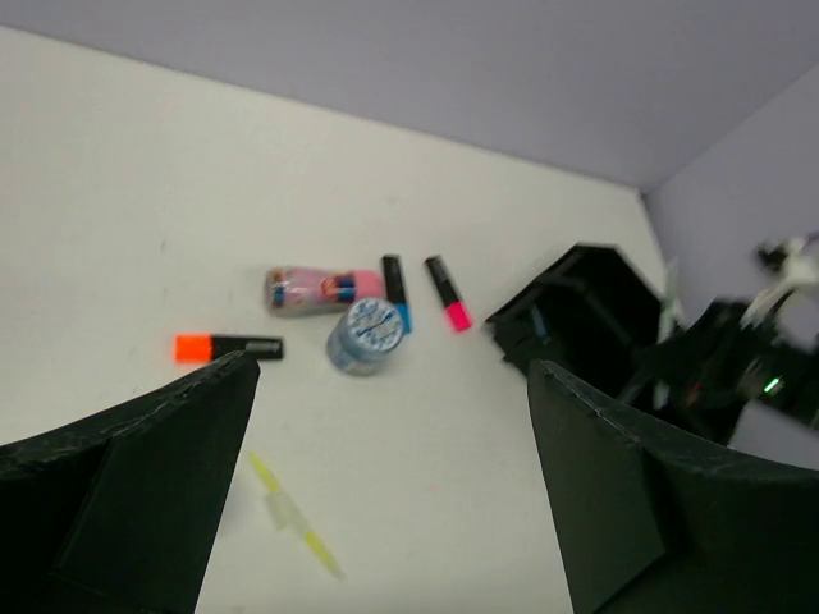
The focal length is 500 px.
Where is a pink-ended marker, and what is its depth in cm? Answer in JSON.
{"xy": [458, 316], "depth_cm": 63.3}
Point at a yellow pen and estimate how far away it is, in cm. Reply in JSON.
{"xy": [286, 512], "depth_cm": 46.6}
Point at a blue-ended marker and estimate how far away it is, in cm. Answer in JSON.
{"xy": [390, 262], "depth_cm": 62.7}
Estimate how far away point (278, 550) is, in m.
0.450
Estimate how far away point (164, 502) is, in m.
0.097
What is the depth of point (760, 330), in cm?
40.2
